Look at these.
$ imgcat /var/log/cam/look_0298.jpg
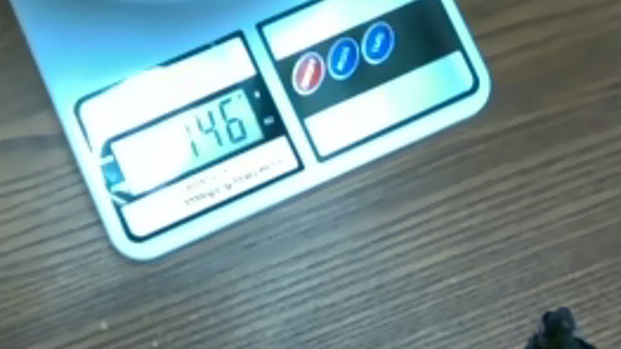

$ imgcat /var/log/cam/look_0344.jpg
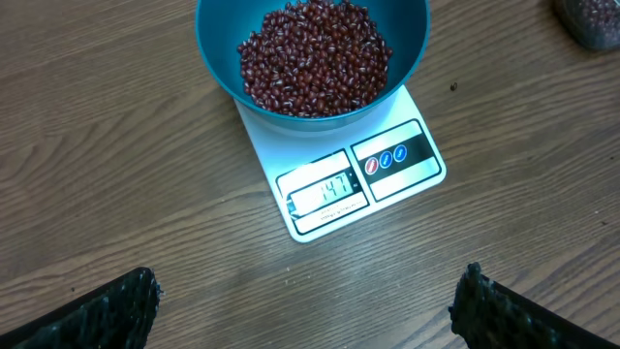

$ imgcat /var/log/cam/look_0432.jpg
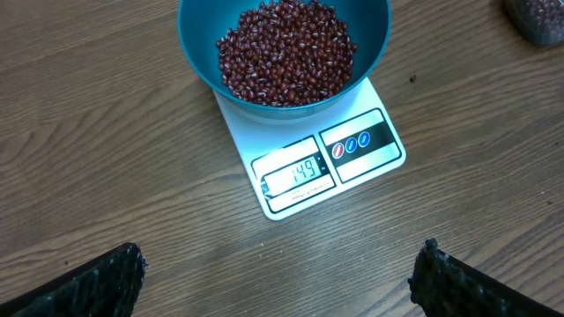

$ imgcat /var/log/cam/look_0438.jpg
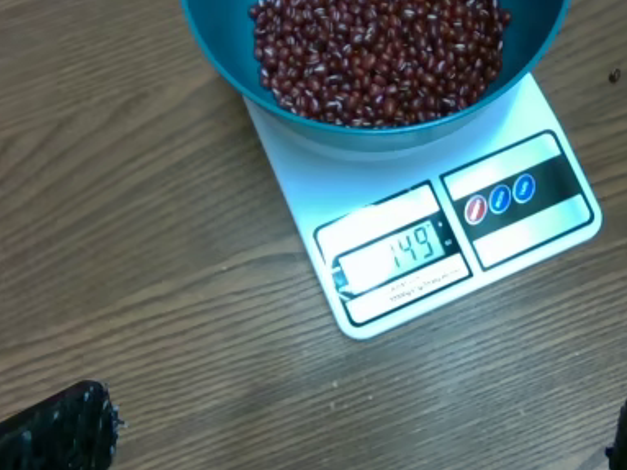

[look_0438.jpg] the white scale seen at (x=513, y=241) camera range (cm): 27.1
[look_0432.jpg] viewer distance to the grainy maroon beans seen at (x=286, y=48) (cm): 26.6
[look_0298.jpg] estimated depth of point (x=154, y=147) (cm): 27.3
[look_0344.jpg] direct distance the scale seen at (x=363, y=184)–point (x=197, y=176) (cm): 15.8
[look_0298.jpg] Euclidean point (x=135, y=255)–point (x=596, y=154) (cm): 18.0
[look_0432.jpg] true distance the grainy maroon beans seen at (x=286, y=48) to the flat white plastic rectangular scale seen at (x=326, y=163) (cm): 11.4
